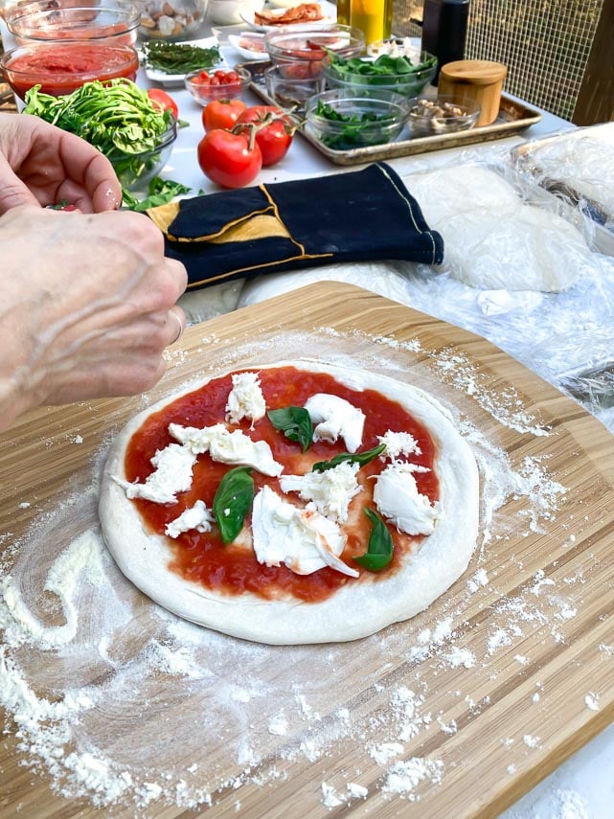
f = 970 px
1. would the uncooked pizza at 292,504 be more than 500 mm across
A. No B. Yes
A
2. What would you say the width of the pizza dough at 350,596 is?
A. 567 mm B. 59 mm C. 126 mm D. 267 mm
D
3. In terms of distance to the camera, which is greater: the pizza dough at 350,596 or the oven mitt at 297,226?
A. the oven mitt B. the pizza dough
A
